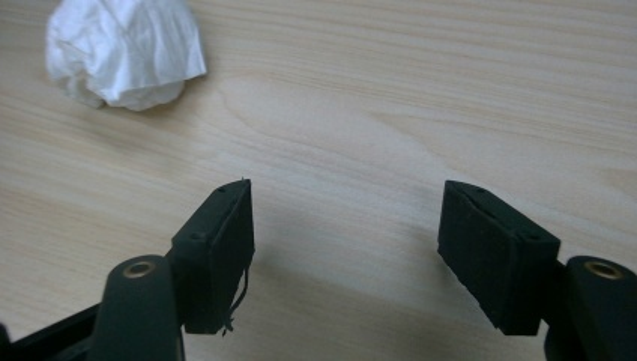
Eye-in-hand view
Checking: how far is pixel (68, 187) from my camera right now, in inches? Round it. about 5 in
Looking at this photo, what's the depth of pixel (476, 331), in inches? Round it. about 4 in
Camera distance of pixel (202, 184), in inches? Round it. about 5 in
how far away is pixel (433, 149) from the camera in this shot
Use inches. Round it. about 5 in
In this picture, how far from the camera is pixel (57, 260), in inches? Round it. about 4 in
